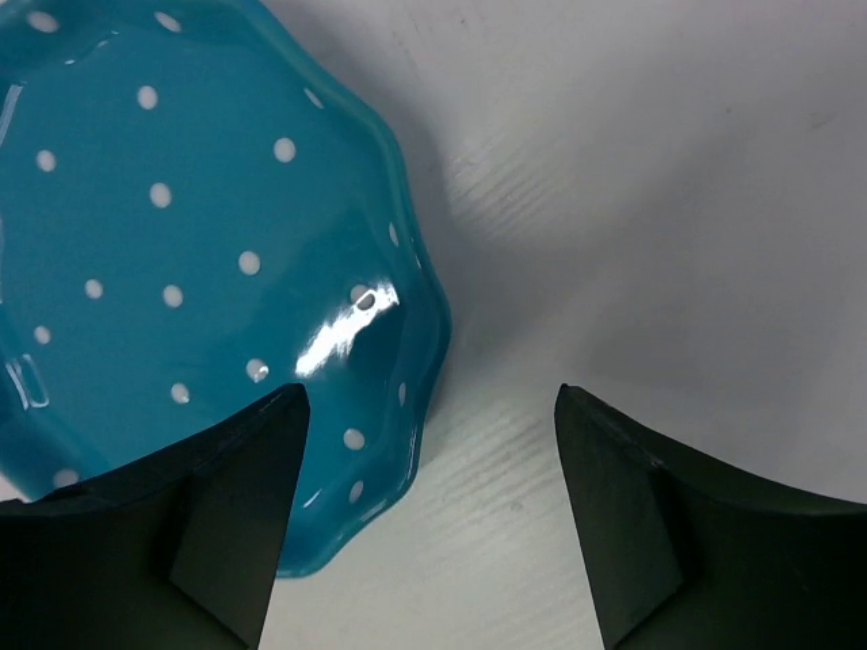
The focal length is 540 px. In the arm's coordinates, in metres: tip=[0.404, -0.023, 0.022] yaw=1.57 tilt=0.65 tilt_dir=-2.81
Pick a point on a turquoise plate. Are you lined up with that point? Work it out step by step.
Turquoise plate: at (212, 243)
Spot straight below the gripper: (445, 373)
Offset right in the picture ≈ -0.075 m
Offset up in the picture ≈ 0.040 m
Picture right, in the arm's axes = (cos(yaw), sin(yaw)) = (cos(1.57), sin(1.57)) = (0.001, 1.000)
Picture up, in the arm's axes = (-sin(yaw), cos(yaw)) = (-1.000, 0.001)
Move = offset right · picture right + offset up · picture up = -0.075 · (0.001, 1.000) + 0.040 · (-1.000, 0.001) = (-0.040, -0.075) m
Target = tip + move = (0.404, -0.023) + (-0.040, -0.075) = (0.364, -0.098) m
Length of the move = √((-0.040)² + (-0.075)²) = 0.085 m
Lined up (within 0.02 m)? 0.085 ≥ 0.02, so no
